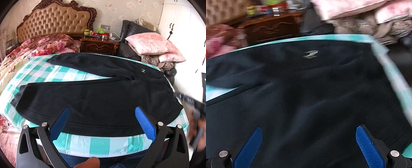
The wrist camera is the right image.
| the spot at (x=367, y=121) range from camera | 0.21 meters |
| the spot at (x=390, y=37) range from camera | 0.69 meters |
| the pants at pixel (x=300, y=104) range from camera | 0.26 meters |
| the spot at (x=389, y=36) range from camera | 0.69 meters |
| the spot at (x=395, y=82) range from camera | 0.30 meters |
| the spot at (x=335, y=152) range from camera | 0.19 meters |
